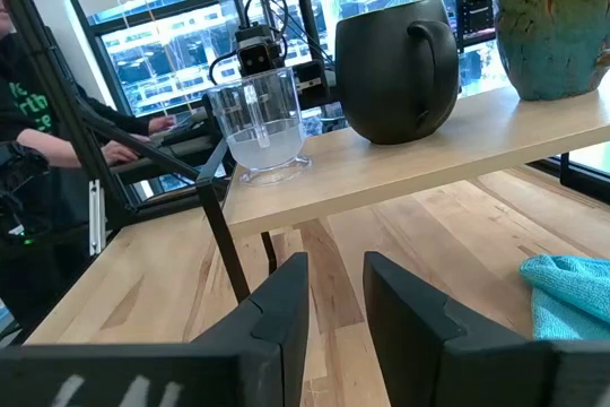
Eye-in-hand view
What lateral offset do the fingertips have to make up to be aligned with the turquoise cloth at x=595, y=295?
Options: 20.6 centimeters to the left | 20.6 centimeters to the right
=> 20.6 centimeters to the right
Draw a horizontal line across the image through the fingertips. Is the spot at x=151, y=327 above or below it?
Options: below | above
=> below
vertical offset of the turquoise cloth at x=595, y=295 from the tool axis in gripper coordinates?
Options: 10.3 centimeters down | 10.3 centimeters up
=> 10.3 centimeters down
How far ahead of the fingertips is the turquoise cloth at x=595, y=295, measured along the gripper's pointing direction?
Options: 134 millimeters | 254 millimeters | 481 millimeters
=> 134 millimeters
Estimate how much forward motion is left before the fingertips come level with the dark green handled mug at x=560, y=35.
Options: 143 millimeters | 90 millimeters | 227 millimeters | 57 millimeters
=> 227 millimeters
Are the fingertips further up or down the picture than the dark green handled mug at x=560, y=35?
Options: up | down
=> down
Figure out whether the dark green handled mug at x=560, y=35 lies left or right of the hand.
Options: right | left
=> right
